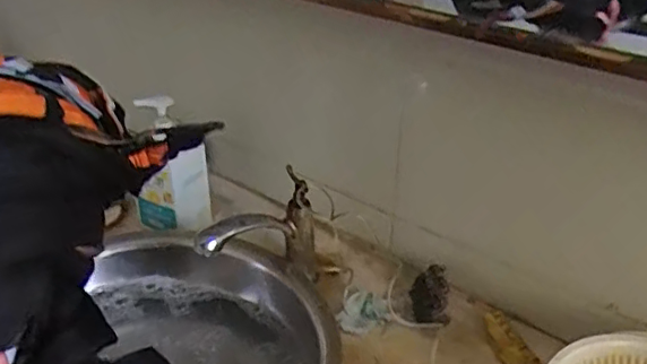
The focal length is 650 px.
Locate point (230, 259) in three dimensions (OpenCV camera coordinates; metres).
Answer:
(-0.105, 0.087, 0.726)

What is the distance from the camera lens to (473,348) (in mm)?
651

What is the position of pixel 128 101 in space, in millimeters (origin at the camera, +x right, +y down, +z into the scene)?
(-226, -93, 747)

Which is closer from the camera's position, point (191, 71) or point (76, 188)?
point (76, 188)

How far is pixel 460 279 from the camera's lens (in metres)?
0.752

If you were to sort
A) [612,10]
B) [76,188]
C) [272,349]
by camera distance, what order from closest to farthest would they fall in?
[76,188] < [272,349] < [612,10]

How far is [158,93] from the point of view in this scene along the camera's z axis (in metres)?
0.777

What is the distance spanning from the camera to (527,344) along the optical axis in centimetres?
64.4

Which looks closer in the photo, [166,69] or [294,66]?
[166,69]

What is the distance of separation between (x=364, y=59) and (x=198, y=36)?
0.952ft

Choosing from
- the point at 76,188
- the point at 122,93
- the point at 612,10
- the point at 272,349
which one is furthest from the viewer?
the point at 612,10

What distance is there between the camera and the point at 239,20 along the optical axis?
71.4 centimetres

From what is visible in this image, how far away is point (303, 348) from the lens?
25.29 inches

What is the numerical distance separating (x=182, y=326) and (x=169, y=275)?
0.237 feet

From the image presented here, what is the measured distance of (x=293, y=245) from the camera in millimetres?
707

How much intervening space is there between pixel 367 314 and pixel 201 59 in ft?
1.148

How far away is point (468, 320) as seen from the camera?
678mm

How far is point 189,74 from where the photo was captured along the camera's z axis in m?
0.776

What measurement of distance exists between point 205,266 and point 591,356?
0.411m

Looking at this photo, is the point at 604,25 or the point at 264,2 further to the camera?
the point at 604,25

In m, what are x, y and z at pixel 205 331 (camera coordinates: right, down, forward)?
(-0.123, 0.156, 0.672)

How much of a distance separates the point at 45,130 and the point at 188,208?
0.497 meters

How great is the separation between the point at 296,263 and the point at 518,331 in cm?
24.3
